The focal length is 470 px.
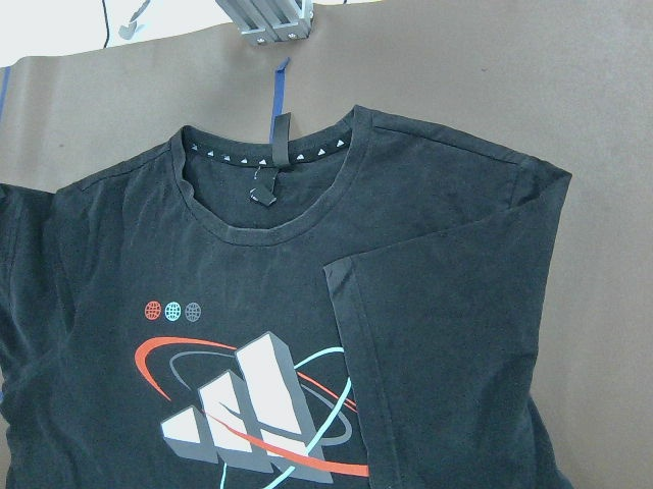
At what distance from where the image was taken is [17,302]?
52.7 centimetres

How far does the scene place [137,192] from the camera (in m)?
0.489

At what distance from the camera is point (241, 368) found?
0.413 meters

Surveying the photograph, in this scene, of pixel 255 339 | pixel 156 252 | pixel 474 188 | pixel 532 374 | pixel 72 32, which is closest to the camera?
pixel 532 374

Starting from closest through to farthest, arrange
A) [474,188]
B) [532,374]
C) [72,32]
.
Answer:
[532,374] → [474,188] → [72,32]

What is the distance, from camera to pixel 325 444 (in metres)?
0.375

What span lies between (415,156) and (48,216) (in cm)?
41.1

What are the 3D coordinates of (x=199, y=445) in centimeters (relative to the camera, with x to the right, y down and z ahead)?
(-11.3, 17.8, 41.4)

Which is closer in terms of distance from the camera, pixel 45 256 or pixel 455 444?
pixel 455 444

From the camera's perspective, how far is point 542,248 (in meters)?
0.332

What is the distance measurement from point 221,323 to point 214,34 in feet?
0.970

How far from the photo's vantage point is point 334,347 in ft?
1.267

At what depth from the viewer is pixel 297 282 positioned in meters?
0.408

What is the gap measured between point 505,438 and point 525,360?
55mm

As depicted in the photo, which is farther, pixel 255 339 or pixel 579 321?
pixel 255 339

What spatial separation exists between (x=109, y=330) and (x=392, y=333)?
0.286 m

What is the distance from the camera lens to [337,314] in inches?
15.30

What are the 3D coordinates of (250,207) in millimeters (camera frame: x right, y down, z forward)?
(-72, -33, 437)

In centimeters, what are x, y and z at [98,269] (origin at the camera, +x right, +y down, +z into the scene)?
(-23.3, 2.7, 47.9)

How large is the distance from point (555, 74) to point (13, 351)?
59.4 centimetres

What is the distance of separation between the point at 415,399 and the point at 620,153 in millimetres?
233

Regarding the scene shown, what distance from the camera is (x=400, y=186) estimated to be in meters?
0.390

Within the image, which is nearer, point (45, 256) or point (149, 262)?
point (149, 262)
